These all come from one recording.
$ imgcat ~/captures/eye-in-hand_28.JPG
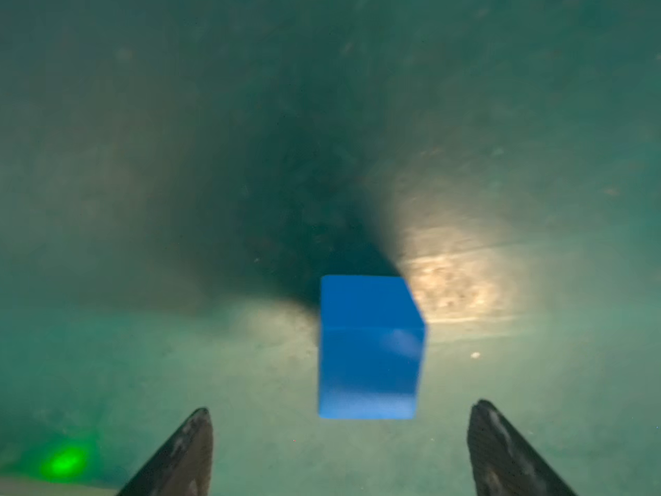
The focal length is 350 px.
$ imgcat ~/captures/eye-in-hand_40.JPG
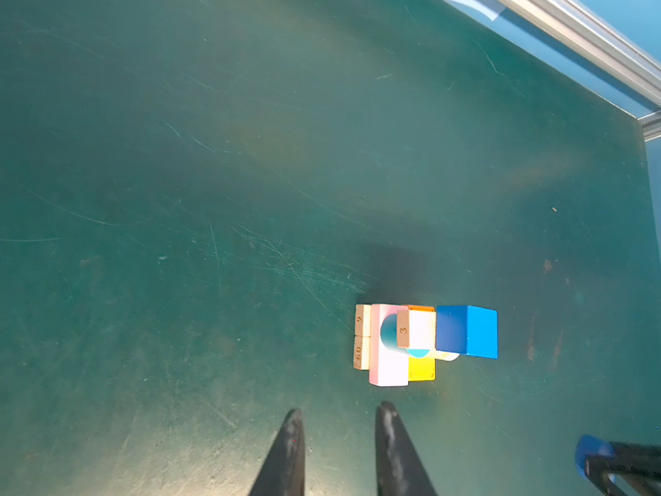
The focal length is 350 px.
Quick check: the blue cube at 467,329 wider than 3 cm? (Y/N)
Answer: Y.
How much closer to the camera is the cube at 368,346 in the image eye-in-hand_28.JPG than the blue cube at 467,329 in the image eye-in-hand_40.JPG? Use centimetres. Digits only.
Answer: 13.6
